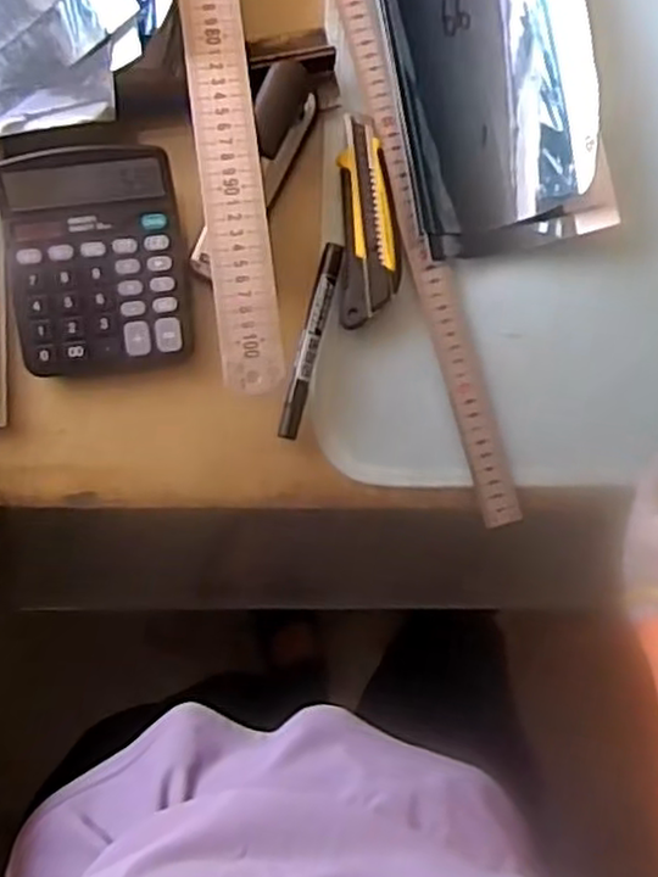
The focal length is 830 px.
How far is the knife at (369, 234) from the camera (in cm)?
57.8
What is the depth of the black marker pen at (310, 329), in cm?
57.9
